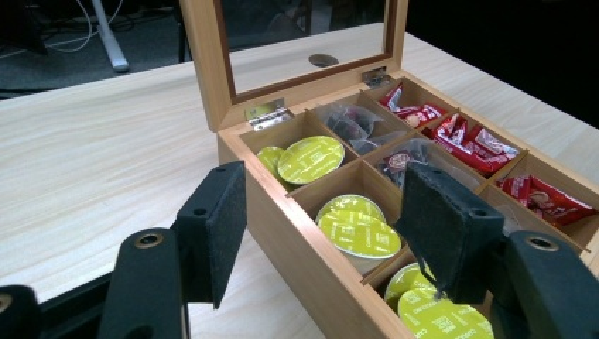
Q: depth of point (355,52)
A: Somewhere near 30.8 cm.
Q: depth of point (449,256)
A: Somewhere near 7.8 cm.
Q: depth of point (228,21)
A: Somewhere near 21.7 cm.
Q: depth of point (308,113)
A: Somewhere near 26.5 cm.
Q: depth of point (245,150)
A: Somewhere near 22.3 cm.
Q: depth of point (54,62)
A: Somewhere near 149.6 cm.
